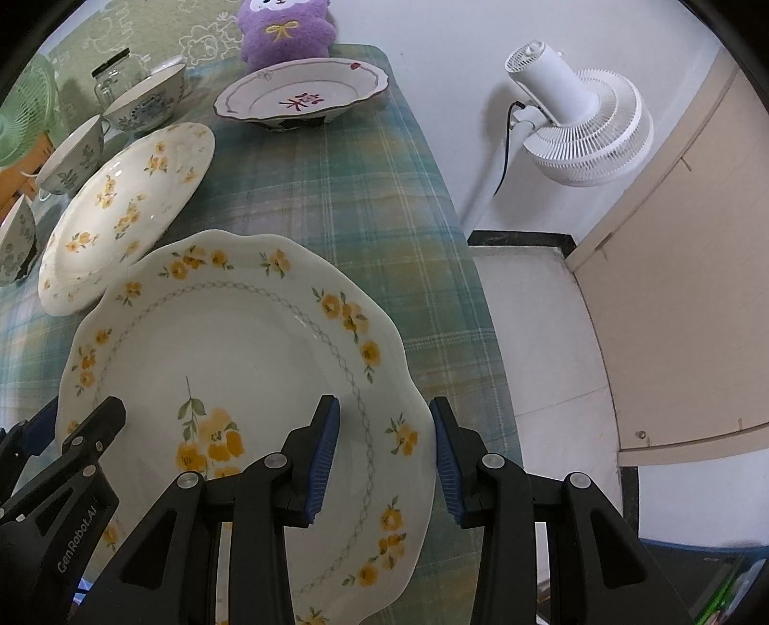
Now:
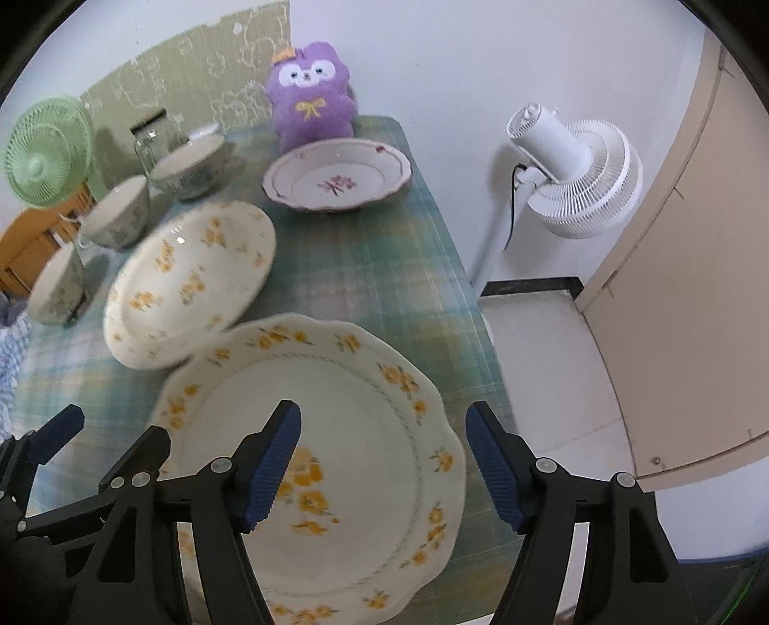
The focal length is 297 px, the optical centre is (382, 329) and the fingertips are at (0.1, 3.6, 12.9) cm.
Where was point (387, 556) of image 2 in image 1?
[326, 565]
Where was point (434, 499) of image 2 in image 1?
[390, 493]
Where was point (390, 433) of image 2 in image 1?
[330, 392]
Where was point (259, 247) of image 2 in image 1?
[194, 163]
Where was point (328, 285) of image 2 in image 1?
[274, 202]
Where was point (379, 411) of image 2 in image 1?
[316, 358]
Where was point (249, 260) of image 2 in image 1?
[180, 177]
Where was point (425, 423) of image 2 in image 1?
[378, 379]
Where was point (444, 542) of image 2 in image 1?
[404, 557]
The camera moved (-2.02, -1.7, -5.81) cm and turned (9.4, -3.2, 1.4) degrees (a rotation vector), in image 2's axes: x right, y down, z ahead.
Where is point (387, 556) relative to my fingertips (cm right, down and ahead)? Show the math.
In image 1: (326, 565)
Lens distortion: large, but it has little effect on this depth
Without the rotation = (326, 565) rotated by (-9.4, 3.2, -1.4) degrees = (343, 656)
Parallax in y = 656 - 556 = 100 px
Pixels from centre = 656 - 329 = 327 px
Depth = (focal length * move down - pixels from centre * move ahead) / parallax = (297 * (-1.7) - 327 * (-5.81)) / 100 = (-504.9 - (-1899.87)) / 100 = 1394.97 / 100 = 13.9 cm
Right of the camera ≈ 0.3 cm
Down from the camera ≈ 13.5 cm
Offset = (right, down, depth) - fingertips = (0.3, 13.5, 13.9) - (0.1, 3.6, 12.9) = (0.2, 9.9, 1.0) cm
Is that point where the fingertips would close? no
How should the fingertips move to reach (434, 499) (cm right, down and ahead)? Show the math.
In image 1: (390, 493)
Lens distortion: too large to triangulate
Depth ≈ 15.2 cm
Right of the camera ≈ 3.1 cm
Down from the camera ≈ 10.0 cm
Offset = (right, down, depth) - fingertips = (3.1, 10.0, 15.2) - (0.1, 3.6, 12.9) = (3.0, 6.4, 2.3) cm
Is that point where the fingertips would close? no
